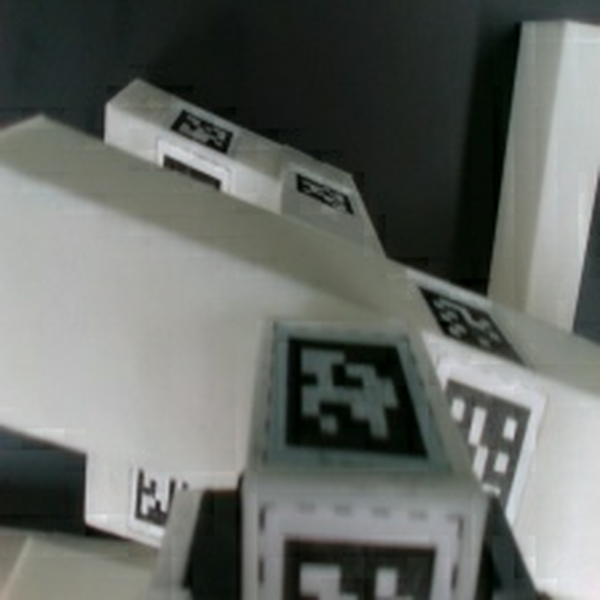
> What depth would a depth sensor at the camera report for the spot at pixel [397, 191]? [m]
About 0.185 meters.
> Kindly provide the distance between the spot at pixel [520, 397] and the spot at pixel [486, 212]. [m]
About 0.099 meters.
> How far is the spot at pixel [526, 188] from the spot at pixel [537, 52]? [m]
About 0.028 meters.
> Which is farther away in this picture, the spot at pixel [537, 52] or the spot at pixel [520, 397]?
The spot at pixel [537, 52].
